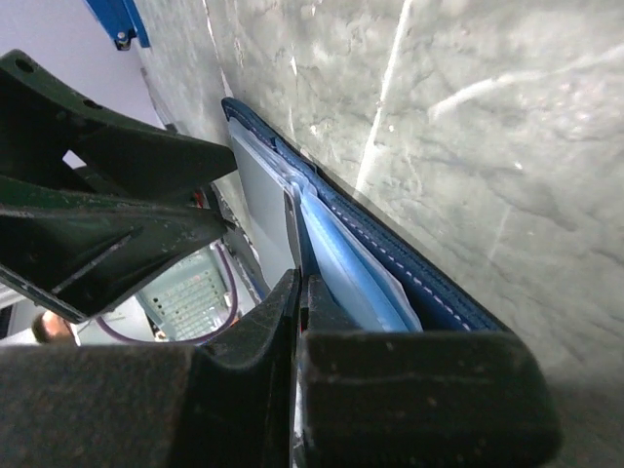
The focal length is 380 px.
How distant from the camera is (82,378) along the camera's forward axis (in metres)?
0.034

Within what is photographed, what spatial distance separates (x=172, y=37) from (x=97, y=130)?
0.100 metres

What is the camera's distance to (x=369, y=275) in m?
0.102

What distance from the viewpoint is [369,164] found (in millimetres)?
88

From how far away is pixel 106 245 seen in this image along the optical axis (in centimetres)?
17.1

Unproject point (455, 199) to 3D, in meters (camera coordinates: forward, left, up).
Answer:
(0.066, -0.024, 0.006)

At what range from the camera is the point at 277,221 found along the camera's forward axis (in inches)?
6.24

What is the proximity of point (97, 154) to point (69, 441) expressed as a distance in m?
0.213

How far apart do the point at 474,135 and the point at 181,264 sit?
83.7 cm

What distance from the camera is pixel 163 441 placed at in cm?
3.1

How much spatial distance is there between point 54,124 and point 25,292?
0.290 ft

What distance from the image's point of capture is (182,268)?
2.719 feet

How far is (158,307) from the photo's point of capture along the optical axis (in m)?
0.845

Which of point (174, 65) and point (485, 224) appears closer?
point (485, 224)

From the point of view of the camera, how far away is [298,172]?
126 millimetres

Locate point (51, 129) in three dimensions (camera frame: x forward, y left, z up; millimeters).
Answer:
(200, 141, 54)

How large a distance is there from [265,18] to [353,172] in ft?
0.173

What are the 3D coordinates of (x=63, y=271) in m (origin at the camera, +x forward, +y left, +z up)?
(0.174, 0.117, -0.018)

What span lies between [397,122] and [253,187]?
0.370 ft

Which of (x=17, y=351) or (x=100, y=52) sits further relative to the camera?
(x=100, y=52)

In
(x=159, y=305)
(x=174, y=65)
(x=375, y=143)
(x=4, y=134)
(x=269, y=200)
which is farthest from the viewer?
(x=159, y=305)

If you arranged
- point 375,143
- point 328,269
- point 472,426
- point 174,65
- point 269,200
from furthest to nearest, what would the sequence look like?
1. point 174,65
2. point 269,200
3. point 328,269
4. point 375,143
5. point 472,426

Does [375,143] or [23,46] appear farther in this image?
[23,46]
